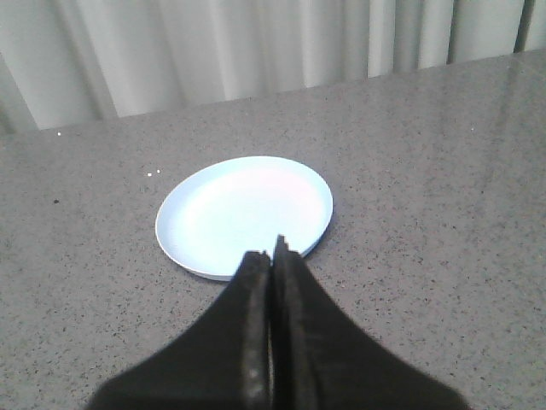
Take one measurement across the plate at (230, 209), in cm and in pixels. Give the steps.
Real size: about 18.2 cm
Edges: (159, 242), (329, 187)
Apparent size = sqrt((329 - 159)^2 + (242 - 187)^2) = 179 px
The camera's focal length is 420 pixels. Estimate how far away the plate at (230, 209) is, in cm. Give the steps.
Depth = focal length * real size / apparent size = 420 * 18.2 / 179 = 42.7 cm
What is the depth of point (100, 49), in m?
0.620
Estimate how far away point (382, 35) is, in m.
0.655
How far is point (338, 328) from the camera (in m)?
0.079
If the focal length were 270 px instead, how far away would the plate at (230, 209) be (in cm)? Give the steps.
Depth = focal length * real size / apparent size = 270 * 18.2 / 179 = 27.5 cm
